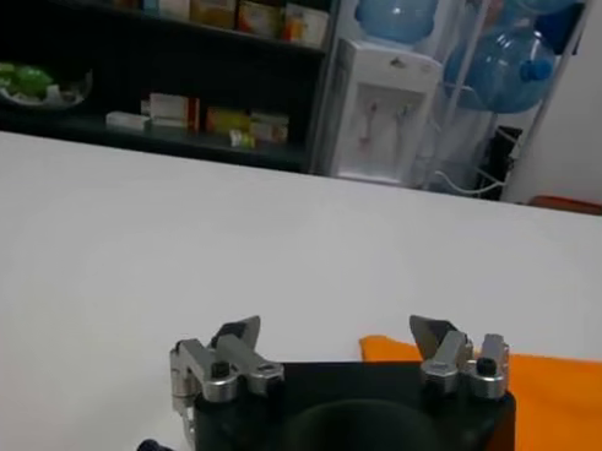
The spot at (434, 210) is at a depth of 47.6 centimeters.
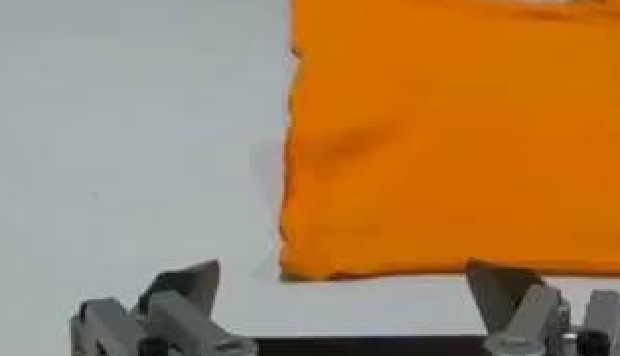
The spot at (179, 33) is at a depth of 54.2 centimeters.
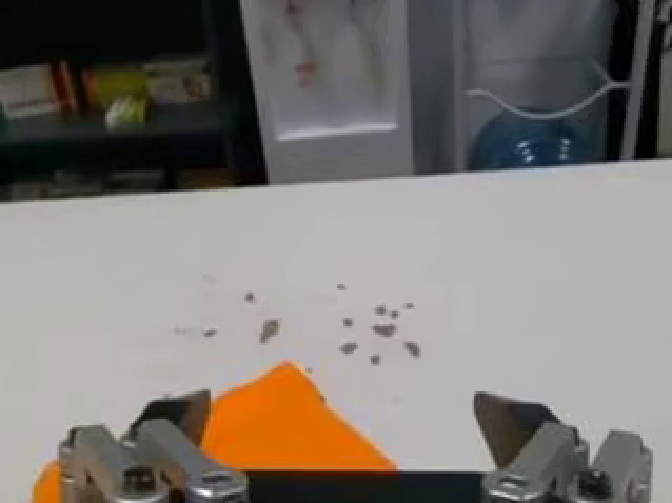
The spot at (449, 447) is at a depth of 26.7 centimeters.
